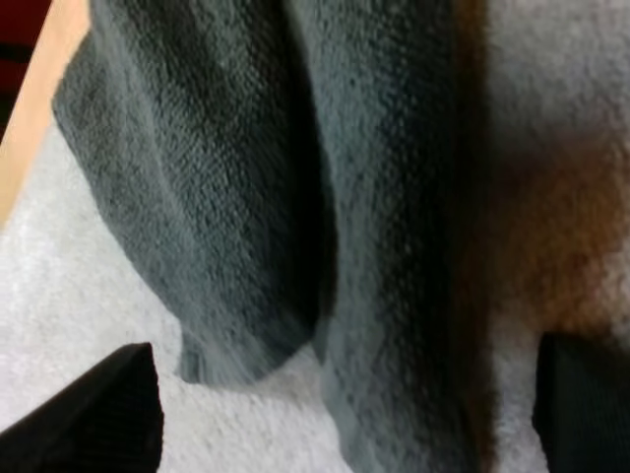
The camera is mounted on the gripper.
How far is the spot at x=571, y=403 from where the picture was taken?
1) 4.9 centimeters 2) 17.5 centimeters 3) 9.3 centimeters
3) 9.3 centimeters
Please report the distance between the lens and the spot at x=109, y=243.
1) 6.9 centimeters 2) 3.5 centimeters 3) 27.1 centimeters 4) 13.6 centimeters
3) 27.1 centimeters
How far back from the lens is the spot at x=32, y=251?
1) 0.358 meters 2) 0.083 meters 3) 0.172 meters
1) 0.358 meters
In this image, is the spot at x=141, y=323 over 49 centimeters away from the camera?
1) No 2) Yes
1) No
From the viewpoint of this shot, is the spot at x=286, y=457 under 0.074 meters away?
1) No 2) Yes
1) No
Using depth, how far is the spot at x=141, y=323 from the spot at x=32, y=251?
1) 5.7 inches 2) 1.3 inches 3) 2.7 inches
1) 5.7 inches
